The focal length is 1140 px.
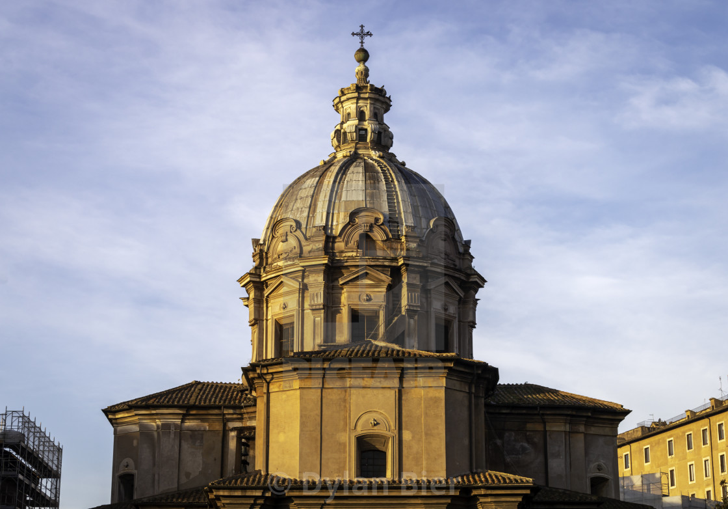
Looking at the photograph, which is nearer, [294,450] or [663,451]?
[294,450]

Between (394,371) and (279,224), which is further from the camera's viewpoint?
(279,224)

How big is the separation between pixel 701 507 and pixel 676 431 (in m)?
7.97

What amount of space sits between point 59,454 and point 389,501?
101ft

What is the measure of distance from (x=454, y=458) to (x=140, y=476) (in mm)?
14973

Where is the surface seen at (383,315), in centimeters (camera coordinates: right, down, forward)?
(81, 256, 4791)

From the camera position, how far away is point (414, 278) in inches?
1912

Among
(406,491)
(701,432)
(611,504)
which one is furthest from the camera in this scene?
(701,432)

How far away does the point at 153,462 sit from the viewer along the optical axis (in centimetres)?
4869

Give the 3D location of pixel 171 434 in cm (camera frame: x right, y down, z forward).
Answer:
(-825, 772, 4888)

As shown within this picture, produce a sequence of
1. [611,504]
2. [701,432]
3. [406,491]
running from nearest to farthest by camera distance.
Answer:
[406,491] < [611,504] < [701,432]

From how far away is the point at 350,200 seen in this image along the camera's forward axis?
168 ft

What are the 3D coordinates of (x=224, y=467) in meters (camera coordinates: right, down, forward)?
(-5.93, 9.05, 48.41)

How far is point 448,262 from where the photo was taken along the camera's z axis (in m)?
50.3

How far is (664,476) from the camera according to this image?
77562mm

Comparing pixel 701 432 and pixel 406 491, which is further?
pixel 701 432

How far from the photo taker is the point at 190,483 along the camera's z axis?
48.2 metres

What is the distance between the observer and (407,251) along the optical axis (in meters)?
49.2

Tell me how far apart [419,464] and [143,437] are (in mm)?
14512

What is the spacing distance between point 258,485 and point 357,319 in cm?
1051

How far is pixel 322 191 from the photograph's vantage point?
5216 centimetres

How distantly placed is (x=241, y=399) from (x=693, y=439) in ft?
124

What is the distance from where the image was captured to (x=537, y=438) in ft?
161
